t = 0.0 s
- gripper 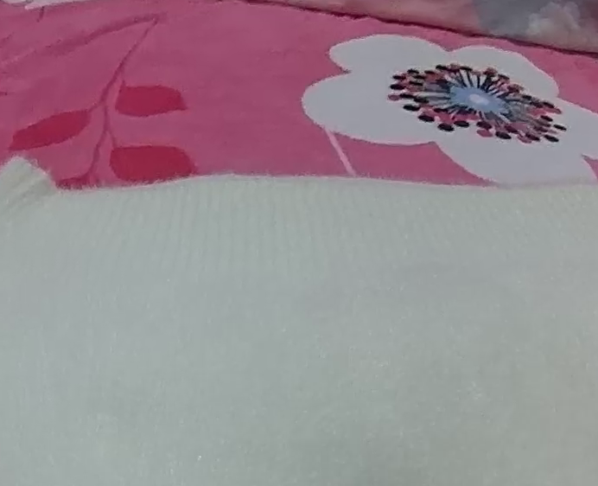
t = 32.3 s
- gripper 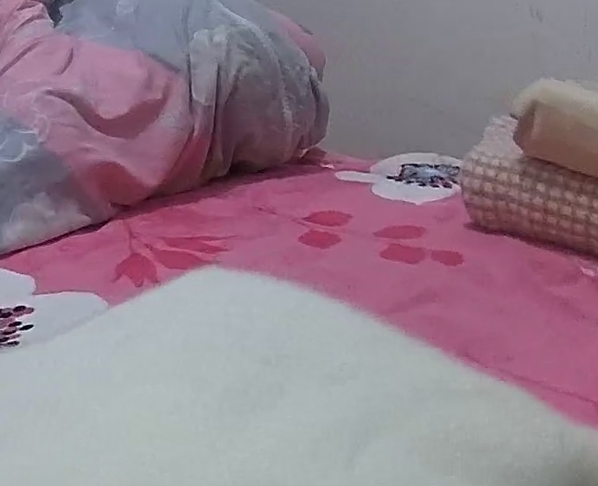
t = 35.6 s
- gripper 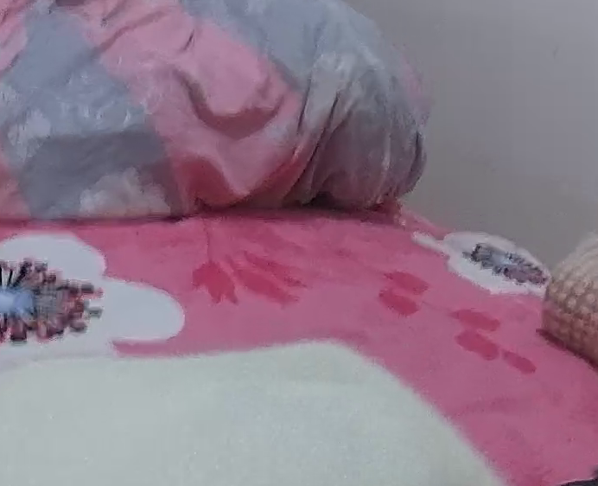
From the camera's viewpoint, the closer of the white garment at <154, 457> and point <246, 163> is the white garment at <154, 457>.
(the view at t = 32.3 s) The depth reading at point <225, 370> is 21cm.
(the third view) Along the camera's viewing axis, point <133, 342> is 38cm out.
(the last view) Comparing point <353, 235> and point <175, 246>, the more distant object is point <353, 235>.
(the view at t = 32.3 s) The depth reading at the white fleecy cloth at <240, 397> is 19cm.
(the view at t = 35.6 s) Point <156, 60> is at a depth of 63cm.
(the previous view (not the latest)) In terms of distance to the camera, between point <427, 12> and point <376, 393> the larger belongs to point <427, 12>.
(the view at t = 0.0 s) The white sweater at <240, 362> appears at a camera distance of 18cm.
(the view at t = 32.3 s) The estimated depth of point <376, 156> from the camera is 182cm.
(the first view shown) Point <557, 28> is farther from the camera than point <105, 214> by 33cm.
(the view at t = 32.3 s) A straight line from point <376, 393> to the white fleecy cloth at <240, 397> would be 4cm long.
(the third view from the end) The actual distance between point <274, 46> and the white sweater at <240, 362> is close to 37cm.
